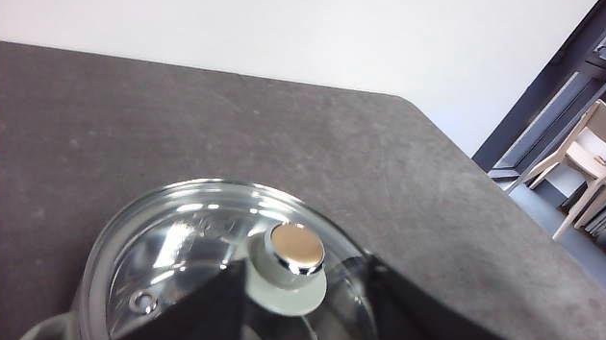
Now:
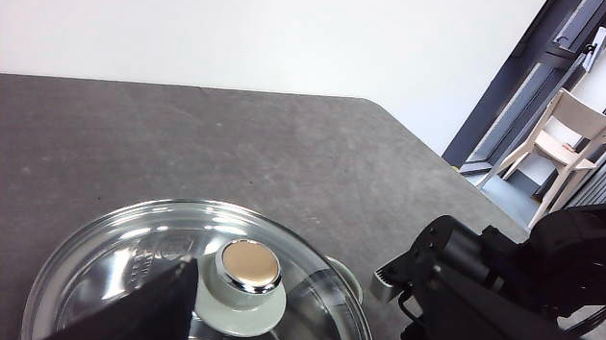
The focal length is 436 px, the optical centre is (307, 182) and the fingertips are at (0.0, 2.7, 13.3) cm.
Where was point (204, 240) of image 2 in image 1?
[247, 223]
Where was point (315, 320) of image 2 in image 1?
[346, 310]
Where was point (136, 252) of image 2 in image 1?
[183, 227]
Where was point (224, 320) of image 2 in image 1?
[268, 297]
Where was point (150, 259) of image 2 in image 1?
[194, 236]
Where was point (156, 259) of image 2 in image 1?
[199, 237]
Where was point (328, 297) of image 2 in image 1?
[361, 288]
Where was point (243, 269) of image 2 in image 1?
[290, 250]
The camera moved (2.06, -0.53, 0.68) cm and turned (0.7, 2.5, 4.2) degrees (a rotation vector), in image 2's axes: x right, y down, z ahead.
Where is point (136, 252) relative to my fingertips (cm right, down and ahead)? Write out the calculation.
In image 1: (183, 227)
Lens distortion: small
With the camera's turn undone = (183, 227) rotated by (-0.7, -2.5, -4.2) degrees = (166, 243)
Parallax in x = 166 - 136 = 30 px
Pixels from centre = 166 - 307 = -141 px
Depth = (focal length * move right - pixels from centre * move ahead) / parallax = (436 * 2.06 - (-141) * 0.68) / 30 = (898.16 - (-95.88)) / 30 = 994.04 / 30 = 33.1 cm
Right of the camera = (x - centre x) * depth / focal length = (136 - 307) * 33.1 / 436 = -13.0 cm
Down from the camera = (y - centre y) * depth / focal length = (252 - 182) * 33.1 / 436 = 5.3 cm
Offset = (right, down, depth) - fingertips = (-13.0, 5.3, 33.1) - (0.0, 2.7, 13.3) = (-13.0, 2.6, 19.8) cm
Is that point where the fingertips would close? no
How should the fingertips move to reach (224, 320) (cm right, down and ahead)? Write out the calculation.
In image 1: (268, 297)
Lens distortion: small
With the camera's turn undone = (268, 297) rotated by (-0.7, -2.5, -4.2) degrees = (257, 307)
Parallax in x = 257 - 224 = 33 px
Pixels from centre = 257 - 307 = -50 px
Depth = (focal length * move right - pixels from centre * move ahead) / parallax = (436 * 2.06 - (-50) * 0.68) / 33 = (898.16 - (-34)) / 33 = 932.16 / 33 = 28.2 cm
Right of the camera = (x - centre x) * depth / focal length = (224 - 307) * 28.2 / 436 = -5.4 cm
Down from the camera = (y - centre y) * depth / focal length = (320 - 182) * 28.2 / 436 = 8.9 cm
Offset = (right, down, depth) - fingertips = (-5.4, 8.9, 28.2) - (0.0, 2.7, 13.3) = (-5.4, 6.2, 14.9) cm
Is that point where the fingertips would close? no
